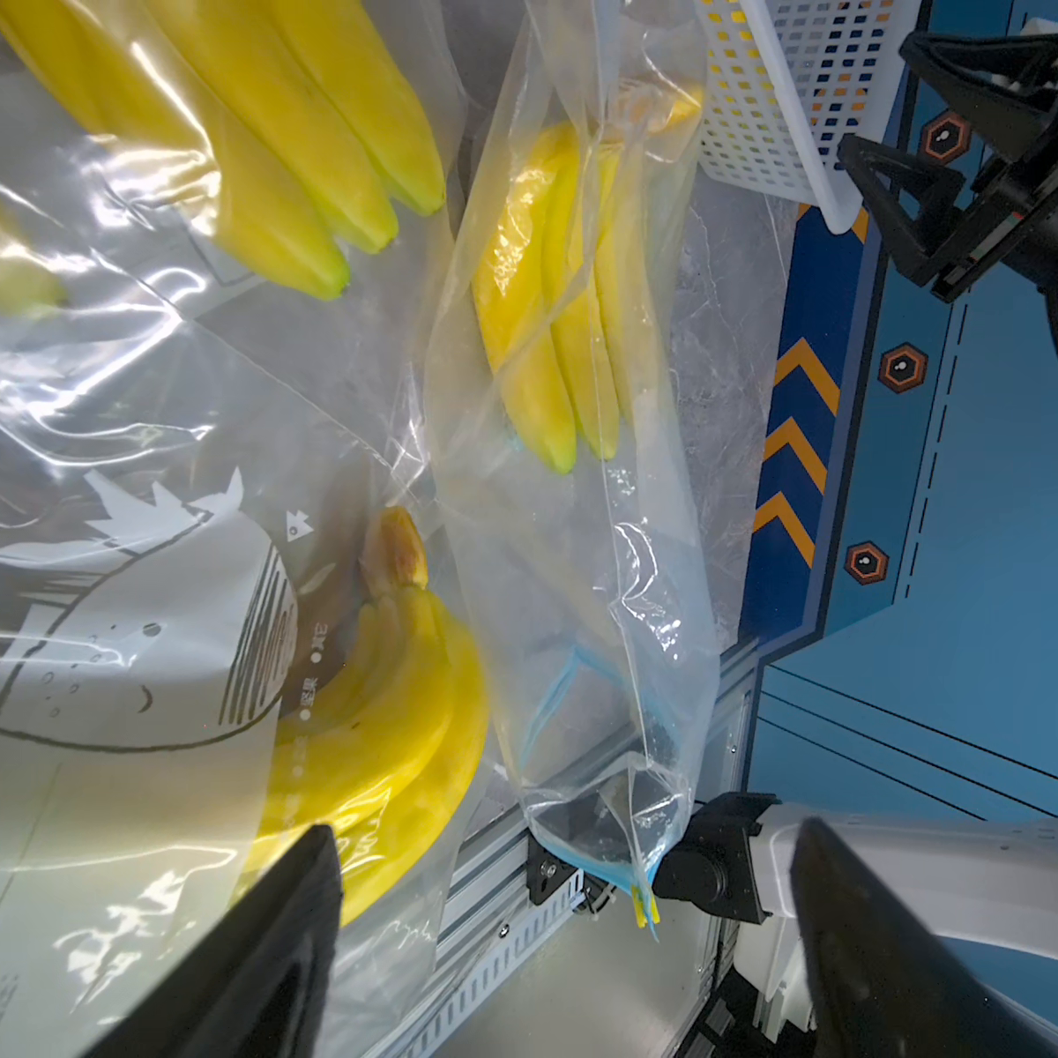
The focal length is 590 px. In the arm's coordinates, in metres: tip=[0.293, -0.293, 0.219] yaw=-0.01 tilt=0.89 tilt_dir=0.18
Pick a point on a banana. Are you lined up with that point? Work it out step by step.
Banana: at (346, 60)
Going straight down, the gripper lands at: (196, 587)
Gap right in the picture ≈ 0.077 m
Gap up in the picture ≈ 0.153 m
Picture right, in the arm's axes = (cos(yaw), sin(yaw)) = (cos(-0.01), sin(-0.01)) = (1.000, -0.010)
Picture up, in the arm's axes = (-sin(yaw), cos(yaw)) = (0.010, 1.000)
Move = gap right × picture right + gap up × picture up = 0.077 × (1.000, -0.010) + 0.153 × (0.010, 1.000) = (0.079, 0.152) m
Target = tip + move = (0.293, -0.293) + (0.079, 0.152) = (0.372, -0.141) m
Distance to move = √(0.079² + 0.152²) = 0.171 m
Lined up (within 0.02 m)? 0.171 ≥ 0.02, so no
